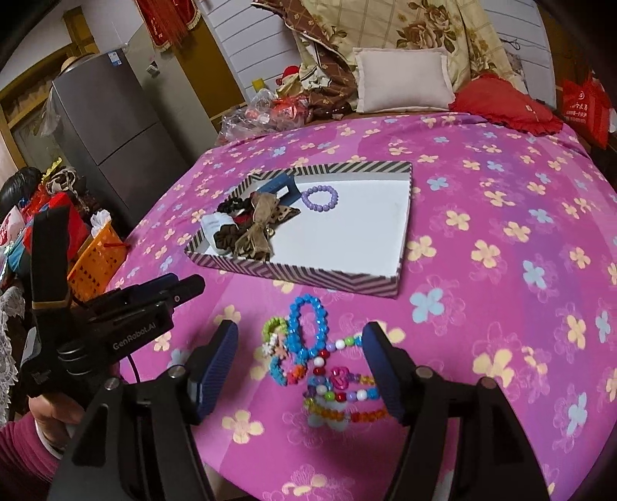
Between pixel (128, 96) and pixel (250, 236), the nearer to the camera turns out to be pixel (250, 236).
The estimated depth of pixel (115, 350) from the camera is 10.1 cm.
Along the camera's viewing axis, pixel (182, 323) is 30.8 cm out.
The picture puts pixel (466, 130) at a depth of 40.5 cm.
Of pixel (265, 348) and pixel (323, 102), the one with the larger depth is pixel (323, 102).
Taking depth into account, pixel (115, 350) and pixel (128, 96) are 164.1 cm apart.
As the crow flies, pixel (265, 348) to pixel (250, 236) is 16.0 cm.
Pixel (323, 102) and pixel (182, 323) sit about 92.5 cm from each other.
